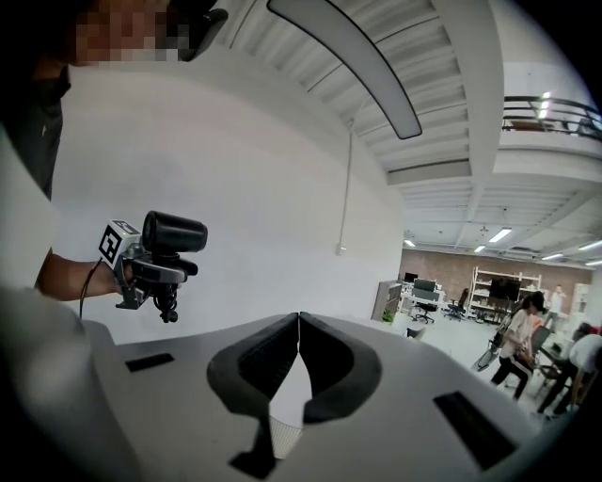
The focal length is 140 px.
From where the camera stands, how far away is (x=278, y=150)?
643 mm

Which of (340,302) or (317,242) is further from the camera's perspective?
(340,302)

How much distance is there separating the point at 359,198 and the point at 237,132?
0.965m

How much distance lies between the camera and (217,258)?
0.521m

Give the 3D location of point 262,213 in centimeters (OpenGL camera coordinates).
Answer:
(-16.7, 12.0, -62.5)

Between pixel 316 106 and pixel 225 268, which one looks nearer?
pixel 225 268

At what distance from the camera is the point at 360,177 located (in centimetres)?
108.9

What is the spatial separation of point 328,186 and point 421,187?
1.523 meters

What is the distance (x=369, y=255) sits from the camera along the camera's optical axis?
1.269m

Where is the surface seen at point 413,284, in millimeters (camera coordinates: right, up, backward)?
(3276, -1300, -3396)

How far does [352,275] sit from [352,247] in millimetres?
241

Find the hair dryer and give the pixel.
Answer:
(174, 233)

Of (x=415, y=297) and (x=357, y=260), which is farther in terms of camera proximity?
(x=415, y=297)

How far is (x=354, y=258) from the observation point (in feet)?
3.615

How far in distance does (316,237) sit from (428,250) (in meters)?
5.490

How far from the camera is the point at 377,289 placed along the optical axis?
4.925 feet

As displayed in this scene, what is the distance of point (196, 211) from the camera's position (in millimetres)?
460

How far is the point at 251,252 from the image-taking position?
60.6cm
